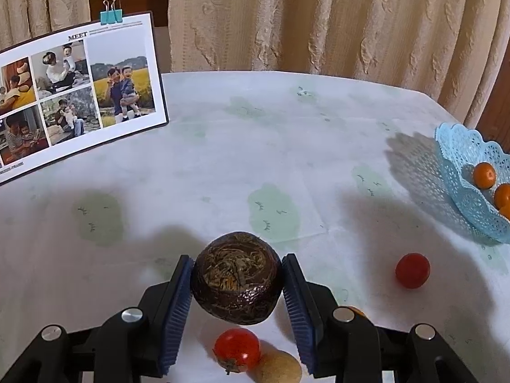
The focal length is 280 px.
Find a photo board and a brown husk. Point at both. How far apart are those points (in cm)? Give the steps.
Photo board: pixel (45, 100), depth ≈ 23.8 cm
Brown husk: pixel (237, 277), depth ≈ 10.3 cm
Gap across the image ≈ 24.6 cm
Depth gap = 23.8 - 10.3 = 13.5 cm
Total distance = √(gap across the image² + depth gap²) = √(24.6² + 13.5²) = 28.1 cm
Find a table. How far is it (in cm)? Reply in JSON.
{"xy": [195, 173], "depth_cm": 27.0}
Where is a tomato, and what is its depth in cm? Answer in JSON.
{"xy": [237, 350], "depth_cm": 13.5}
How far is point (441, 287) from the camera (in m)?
0.185
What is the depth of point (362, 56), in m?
0.610
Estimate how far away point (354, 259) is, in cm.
20.8
